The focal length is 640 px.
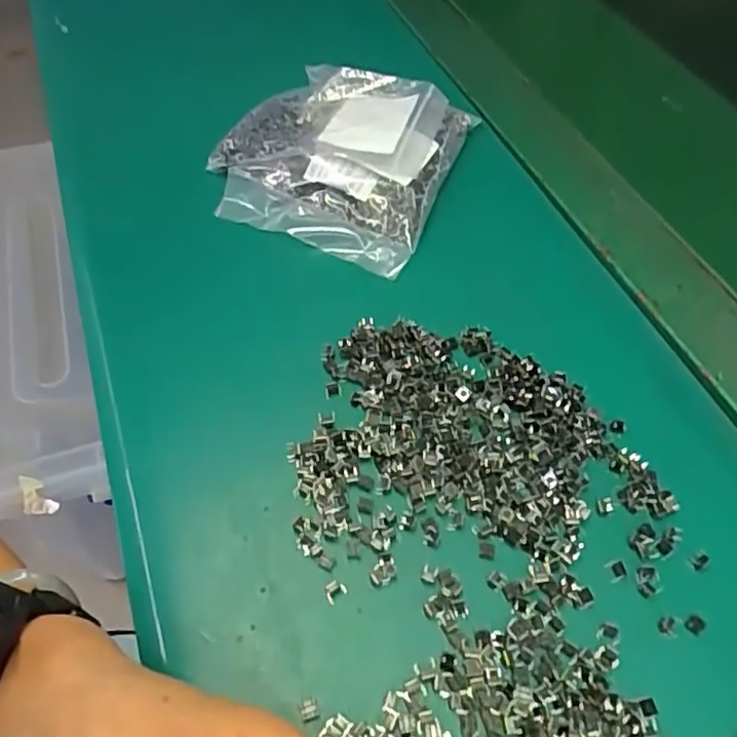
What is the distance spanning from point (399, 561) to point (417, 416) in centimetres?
7.4

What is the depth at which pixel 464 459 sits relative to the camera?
0.30 meters

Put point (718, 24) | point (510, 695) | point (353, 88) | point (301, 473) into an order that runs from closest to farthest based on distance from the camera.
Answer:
point (510, 695), point (301, 473), point (353, 88), point (718, 24)

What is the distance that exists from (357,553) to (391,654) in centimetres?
4.4

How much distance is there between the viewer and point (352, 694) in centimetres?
24.9

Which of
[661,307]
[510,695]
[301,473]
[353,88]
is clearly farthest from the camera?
[353,88]

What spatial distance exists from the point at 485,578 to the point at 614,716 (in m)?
0.07

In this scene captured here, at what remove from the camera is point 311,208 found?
406mm

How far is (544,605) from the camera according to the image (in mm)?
271

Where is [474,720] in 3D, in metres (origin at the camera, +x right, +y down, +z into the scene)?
(0.041, 0.134, 0.245)

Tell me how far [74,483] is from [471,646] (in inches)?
22.00

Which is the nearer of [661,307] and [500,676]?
[500,676]

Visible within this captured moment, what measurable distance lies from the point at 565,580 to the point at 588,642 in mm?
25

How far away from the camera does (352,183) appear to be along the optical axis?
0.40m

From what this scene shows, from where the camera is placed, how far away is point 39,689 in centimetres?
21.8

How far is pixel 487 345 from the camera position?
0.35 meters

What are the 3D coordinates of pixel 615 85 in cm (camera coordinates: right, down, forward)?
(39.1, -44.8, 101.5)

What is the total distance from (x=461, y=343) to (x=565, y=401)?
0.06 m

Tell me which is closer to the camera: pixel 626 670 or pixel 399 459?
pixel 626 670

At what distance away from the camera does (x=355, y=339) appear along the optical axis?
34.9 cm

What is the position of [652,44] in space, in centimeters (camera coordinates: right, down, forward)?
(44.2, -50.5, 99.9)

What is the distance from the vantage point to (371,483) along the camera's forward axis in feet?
1.00

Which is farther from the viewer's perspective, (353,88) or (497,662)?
(353,88)
